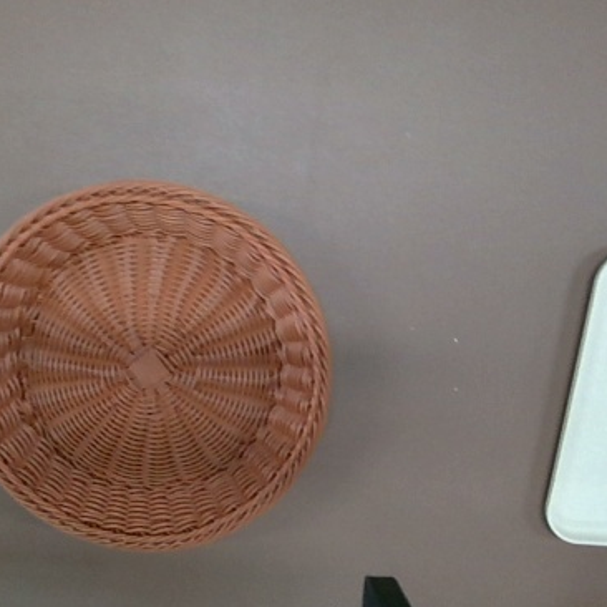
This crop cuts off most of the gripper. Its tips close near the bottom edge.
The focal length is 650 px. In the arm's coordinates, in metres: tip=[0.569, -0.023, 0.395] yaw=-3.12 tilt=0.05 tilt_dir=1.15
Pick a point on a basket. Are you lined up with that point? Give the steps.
Basket: at (143, 347)
Going straight down, the gripper lands at: (218, 347)
Error right in the image ≈ -0.063 m
Error up in the image ≈ 0.001 m
Image right, in the arm's axes = (cos(yaw), sin(yaw)) = (cos(-3.12), sin(-3.12)) = (-1.000, -0.022)
Image up, in the arm's axes = (-sin(yaw), cos(yaw)) = (0.022, -1.000)
Move = error right * image right + error up * image up = -0.063 * (-1.000, -0.022) + 0.001 * (0.022, -1.000) = (0.063, 0.000) m
New position = tip + move = (0.569, -0.023) + (0.063, 0.000) = (0.632, -0.023) m
Length of the move = sqrt(0.063^2 + 0.000^2) = 0.063 m
Lined up (within 0.02 m)? 0.063 >= 0.02, so no
